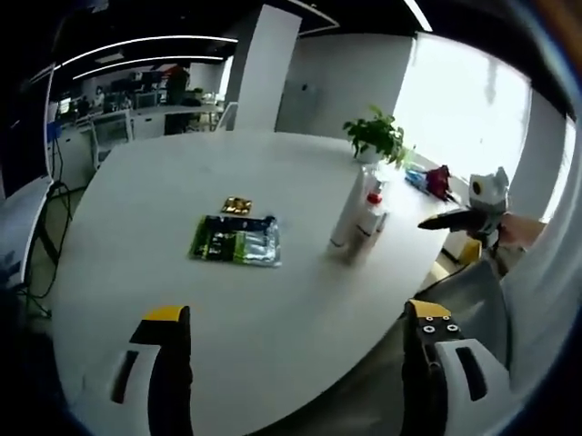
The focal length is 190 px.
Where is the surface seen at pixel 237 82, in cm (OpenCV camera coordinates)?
(-83.2, -197.3, 220.2)

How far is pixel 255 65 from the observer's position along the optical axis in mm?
2072

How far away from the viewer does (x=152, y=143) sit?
27.87 inches

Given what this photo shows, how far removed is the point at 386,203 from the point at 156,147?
0.99 m

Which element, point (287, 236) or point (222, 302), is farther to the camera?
point (287, 236)

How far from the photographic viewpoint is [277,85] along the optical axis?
249.2 centimetres

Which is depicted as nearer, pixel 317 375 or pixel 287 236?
pixel 317 375

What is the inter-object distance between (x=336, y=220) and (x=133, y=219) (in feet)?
1.59

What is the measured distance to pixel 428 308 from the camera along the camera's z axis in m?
0.08

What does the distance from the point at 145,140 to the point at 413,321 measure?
3.869 feet

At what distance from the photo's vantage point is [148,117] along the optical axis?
145.8 centimetres

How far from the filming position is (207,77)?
3.93 metres

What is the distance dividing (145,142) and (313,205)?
91.8cm

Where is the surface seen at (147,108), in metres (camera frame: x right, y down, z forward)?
(-2.299, -1.709, 1.971)

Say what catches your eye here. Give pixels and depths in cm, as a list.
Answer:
- red collar (374, 198): 32.1 cm
- potted plant (376, 135): 92.4 cm
- white round table (182, 182): 46.9 cm
- green packet (234, 239): 34.0 cm
- tall white tube (347, 207): 30.1 cm
- small gold packet (237, 204): 43.4 cm

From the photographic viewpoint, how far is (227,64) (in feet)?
13.00

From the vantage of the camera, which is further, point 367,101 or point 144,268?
point 367,101

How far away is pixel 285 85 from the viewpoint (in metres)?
3.08
